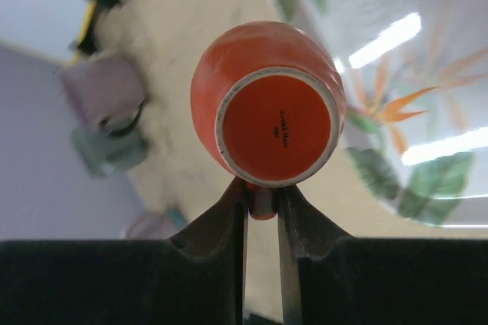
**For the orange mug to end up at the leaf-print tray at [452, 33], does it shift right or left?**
right

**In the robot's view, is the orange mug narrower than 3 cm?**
no

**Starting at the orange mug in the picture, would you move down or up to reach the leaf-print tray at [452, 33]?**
up

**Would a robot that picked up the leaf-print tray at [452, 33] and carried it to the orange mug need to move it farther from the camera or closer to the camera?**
closer

